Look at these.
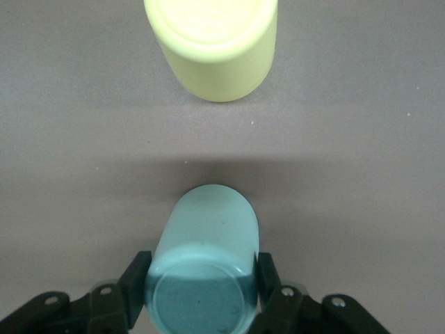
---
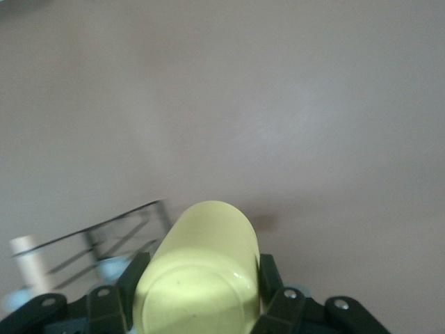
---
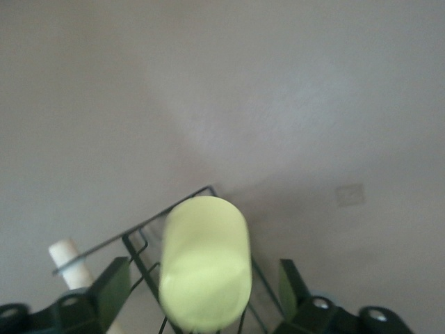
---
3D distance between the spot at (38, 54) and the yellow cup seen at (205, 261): 0.372 metres
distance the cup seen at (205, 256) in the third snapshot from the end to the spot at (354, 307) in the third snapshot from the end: 0.065 metres
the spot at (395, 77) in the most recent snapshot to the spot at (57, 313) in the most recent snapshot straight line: 0.350 metres
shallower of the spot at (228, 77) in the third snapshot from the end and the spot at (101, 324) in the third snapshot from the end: the spot at (101, 324) in the third snapshot from the end
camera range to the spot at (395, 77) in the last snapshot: 0.292 metres
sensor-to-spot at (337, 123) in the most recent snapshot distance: 0.303 metres
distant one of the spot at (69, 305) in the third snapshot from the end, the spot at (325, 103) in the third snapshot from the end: the spot at (325, 103) in the third snapshot from the end
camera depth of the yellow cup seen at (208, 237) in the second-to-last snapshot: 0.147 metres
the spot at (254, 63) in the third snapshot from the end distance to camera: 0.141 metres
